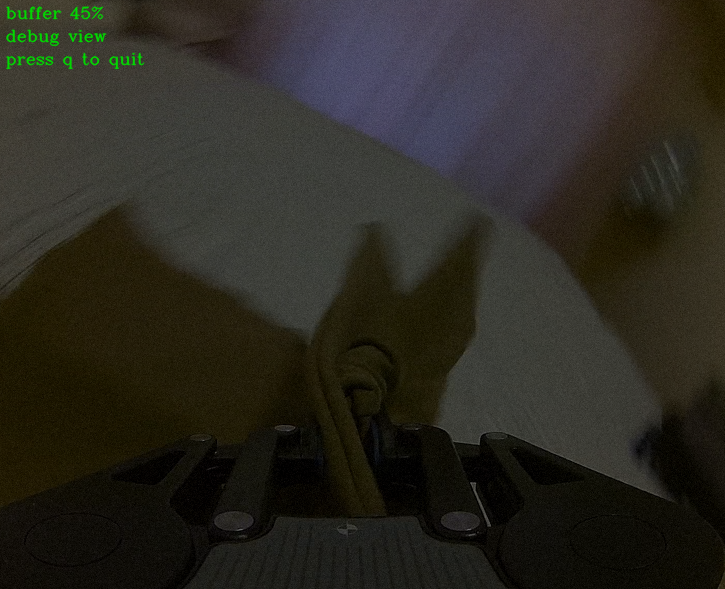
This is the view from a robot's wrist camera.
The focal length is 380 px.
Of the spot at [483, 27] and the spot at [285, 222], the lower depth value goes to the spot at [285, 222].
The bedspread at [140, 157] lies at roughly 48 cm from the camera.
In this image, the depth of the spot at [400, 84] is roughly 161 cm.
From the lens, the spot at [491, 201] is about 187 cm away.
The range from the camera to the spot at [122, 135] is 51 cm.
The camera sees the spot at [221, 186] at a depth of 53 cm.
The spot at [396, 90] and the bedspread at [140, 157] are 145 cm apart.
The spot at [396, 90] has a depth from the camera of 163 cm.
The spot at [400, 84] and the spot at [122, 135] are 143 cm apart.
